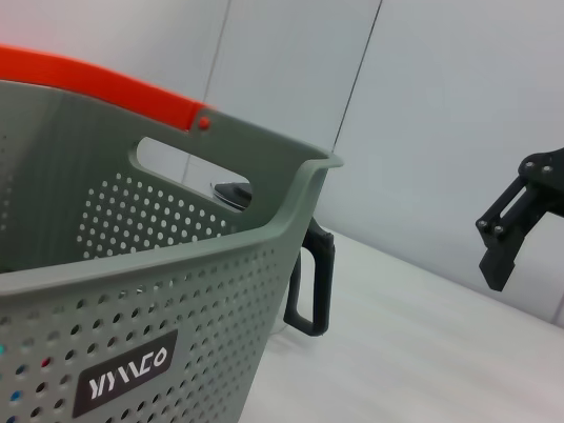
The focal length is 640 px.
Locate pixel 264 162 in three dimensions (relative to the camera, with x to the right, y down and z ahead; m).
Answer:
(-0.012, -0.033, 0.430)

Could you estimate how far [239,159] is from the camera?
44.0 cm

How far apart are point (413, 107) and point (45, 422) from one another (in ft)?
2.615

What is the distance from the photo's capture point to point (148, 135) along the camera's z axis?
1.559 ft

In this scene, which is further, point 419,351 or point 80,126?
point 419,351

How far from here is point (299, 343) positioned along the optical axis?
58.2 cm

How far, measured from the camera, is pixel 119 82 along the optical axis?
481 millimetres

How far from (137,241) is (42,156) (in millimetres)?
97

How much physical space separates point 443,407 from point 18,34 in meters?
0.447

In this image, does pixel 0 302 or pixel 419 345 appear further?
pixel 419 345

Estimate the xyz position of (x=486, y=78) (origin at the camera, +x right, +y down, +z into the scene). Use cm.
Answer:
(28.0, -18.3, 89.6)

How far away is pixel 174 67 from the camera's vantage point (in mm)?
611

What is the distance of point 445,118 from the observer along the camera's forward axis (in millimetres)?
926

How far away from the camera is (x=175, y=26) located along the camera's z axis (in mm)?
591

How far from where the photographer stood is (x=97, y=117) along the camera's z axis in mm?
486

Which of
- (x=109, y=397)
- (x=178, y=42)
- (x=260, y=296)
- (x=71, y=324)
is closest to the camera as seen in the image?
(x=71, y=324)

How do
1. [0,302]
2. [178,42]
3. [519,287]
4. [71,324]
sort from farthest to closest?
[519,287] → [178,42] → [71,324] → [0,302]

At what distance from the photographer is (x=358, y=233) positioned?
1.002 meters

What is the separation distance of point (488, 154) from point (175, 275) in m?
0.725

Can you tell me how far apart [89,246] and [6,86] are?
0.439 ft

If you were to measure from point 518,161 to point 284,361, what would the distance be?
50.9 centimetres

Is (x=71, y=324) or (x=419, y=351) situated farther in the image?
(x=419, y=351)

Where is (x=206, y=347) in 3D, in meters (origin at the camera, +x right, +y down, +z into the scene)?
(-0.038, 0.068, 0.320)
